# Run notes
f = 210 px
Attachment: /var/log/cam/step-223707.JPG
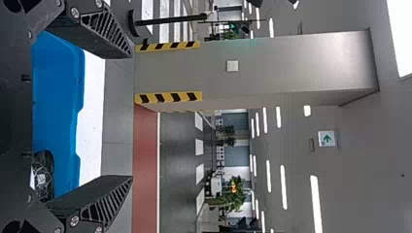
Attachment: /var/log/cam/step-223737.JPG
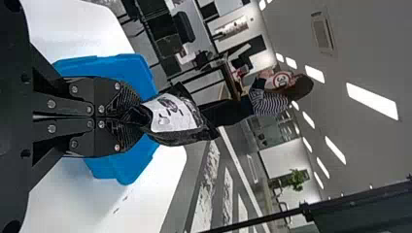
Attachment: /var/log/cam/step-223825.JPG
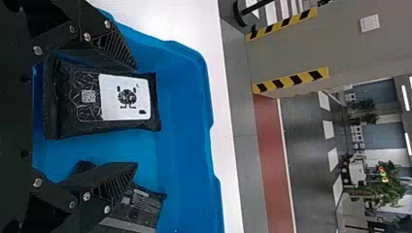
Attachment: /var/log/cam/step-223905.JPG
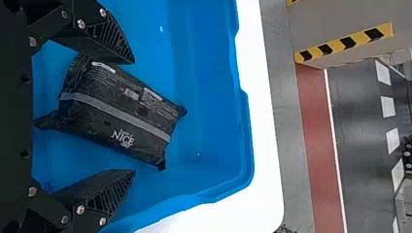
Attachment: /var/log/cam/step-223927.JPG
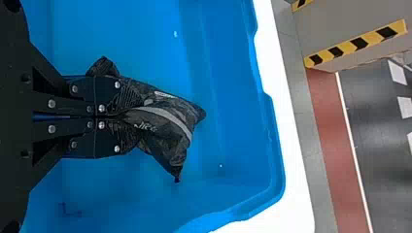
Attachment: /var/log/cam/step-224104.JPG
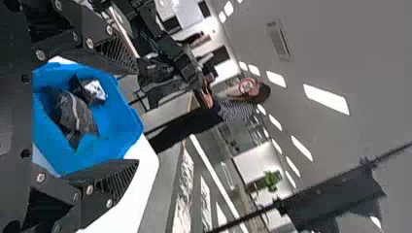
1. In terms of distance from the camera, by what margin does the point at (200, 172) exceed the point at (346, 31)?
1.77 m
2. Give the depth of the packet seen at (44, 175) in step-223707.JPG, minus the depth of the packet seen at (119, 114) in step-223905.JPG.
0.11 m
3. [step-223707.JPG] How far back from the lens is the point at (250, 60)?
2.35 m
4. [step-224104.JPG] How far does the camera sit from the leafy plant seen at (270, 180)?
7.06 m
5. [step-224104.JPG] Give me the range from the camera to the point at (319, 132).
4.10 m
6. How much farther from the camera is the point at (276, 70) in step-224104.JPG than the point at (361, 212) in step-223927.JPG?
2.30 m
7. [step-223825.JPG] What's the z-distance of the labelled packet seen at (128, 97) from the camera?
0.26 m
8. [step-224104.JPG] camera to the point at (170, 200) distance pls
2.56 m
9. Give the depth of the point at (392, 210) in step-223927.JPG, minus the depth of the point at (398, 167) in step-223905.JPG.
-2.18 m
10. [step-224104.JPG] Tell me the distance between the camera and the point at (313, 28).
3.11 m
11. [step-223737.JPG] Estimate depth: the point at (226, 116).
2.04 m
